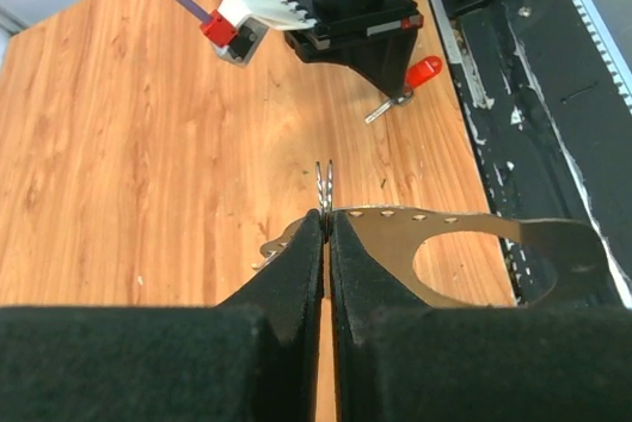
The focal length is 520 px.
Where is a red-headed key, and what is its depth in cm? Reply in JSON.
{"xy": [427, 67], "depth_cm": 47.9}
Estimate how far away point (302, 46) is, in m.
0.387
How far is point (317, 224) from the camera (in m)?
0.132
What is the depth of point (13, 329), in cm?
3.4
